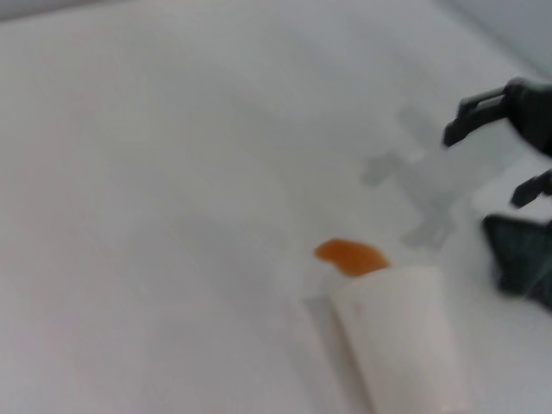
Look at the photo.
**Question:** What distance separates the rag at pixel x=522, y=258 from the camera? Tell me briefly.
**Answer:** The rag at pixel x=522, y=258 sits about 0.438 m away.

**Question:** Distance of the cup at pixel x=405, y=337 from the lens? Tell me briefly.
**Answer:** The camera is 0.294 m from the cup at pixel x=405, y=337.

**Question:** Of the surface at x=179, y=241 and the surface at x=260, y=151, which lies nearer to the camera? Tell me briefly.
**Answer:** The surface at x=179, y=241, I think.

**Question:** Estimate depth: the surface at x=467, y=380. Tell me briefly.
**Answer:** Roughly 0.370 m.

